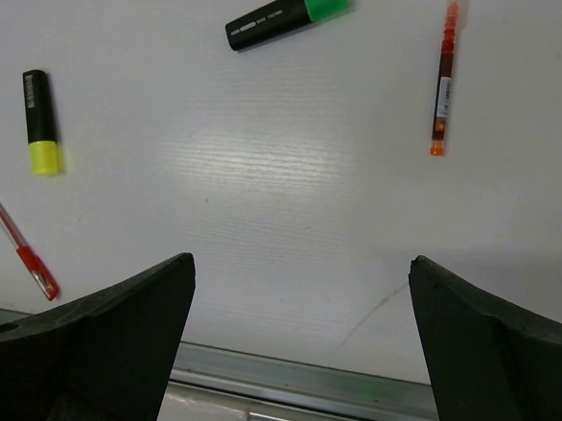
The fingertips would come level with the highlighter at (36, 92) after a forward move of two hundred forty-eight millimetres.
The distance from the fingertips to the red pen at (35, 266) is three hundred eighty-one millimetres.
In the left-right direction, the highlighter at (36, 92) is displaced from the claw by two hundred seventy-three millimetres left.
